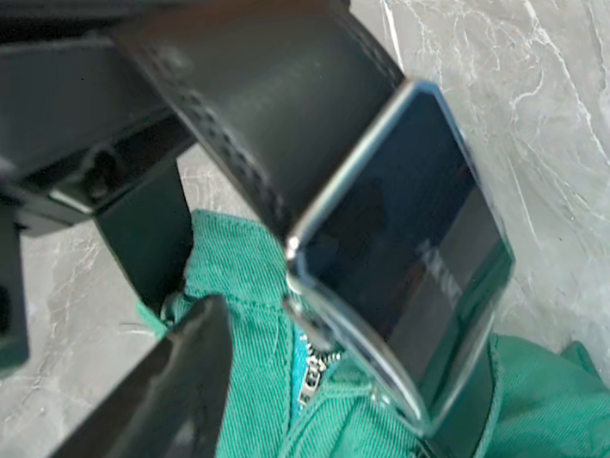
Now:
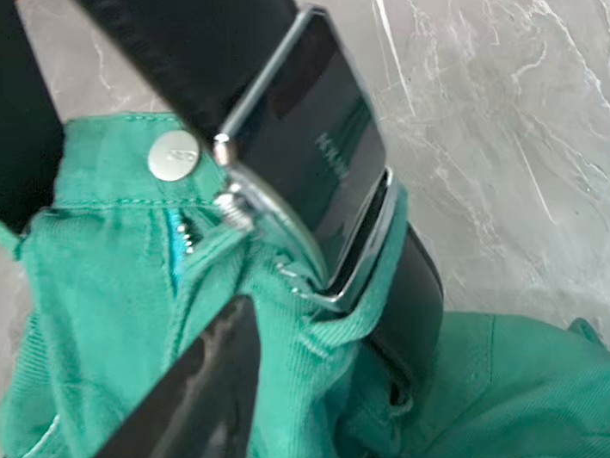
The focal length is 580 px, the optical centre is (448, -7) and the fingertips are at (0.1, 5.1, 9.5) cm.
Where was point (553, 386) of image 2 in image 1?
[542, 409]
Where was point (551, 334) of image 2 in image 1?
[543, 358]
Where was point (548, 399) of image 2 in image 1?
[537, 422]
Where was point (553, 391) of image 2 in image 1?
[542, 414]
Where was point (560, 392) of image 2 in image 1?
[548, 415]
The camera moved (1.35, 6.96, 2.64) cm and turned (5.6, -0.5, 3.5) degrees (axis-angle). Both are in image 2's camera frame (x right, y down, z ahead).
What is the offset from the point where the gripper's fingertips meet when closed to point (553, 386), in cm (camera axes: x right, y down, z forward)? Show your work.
Match in image 1: (542, 409)
Lens distortion: small, but non-square pixels can throw off triangulation
Depth ≈ 28.7 cm
Right of the camera ≈ 5.2 cm
Down from the camera ≈ 18.2 cm
From the fingertips = (right, down, depth) − fingertips = (5.2, 18.2, 28.7) − (0.1, 5.1, 9.5) = (5.1, 13.1, 19.2) cm
Between the fingers? no
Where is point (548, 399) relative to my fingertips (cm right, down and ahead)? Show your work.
Match in image 1: (537, 422)
Lens distortion: small, but non-square pixels can throw off triangulation
Depth ≈ 28.3 cm
Right of the camera ≈ 4.9 cm
Down from the camera ≈ 18.5 cm
From the fingertips = (right, down, depth) − fingertips = (4.9, 18.5, 28.3) − (0.1, 5.1, 9.5) = (4.8, 13.4, 18.8) cm
Between the fingers? no
